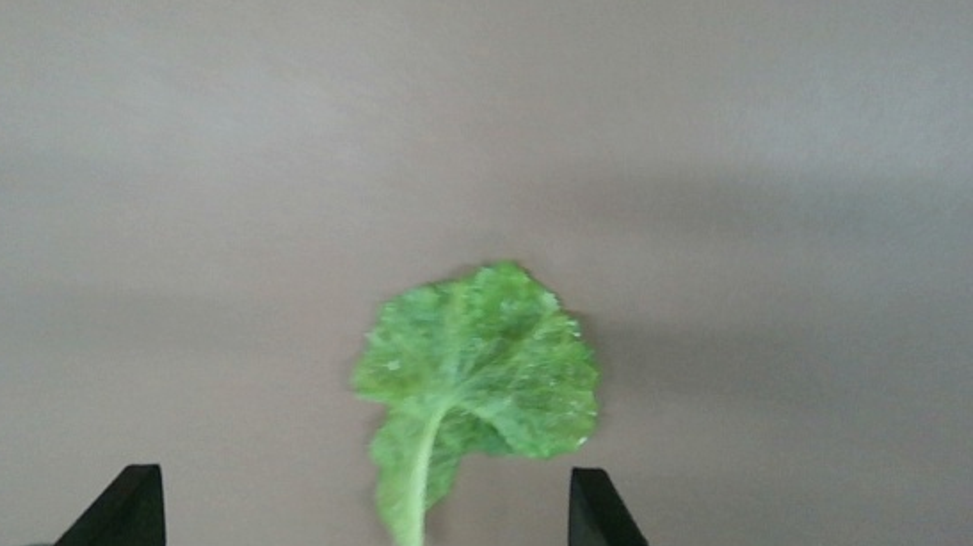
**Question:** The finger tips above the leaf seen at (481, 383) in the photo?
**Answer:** No.

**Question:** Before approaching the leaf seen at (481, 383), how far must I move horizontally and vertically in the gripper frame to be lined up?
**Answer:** The sideways and vertical offset from the gripper's axis to the leaf seen at (481, 383) is 1.9 in right and 1.2 in down.

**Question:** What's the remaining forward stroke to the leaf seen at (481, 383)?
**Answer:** About 8.1 in, forward only.

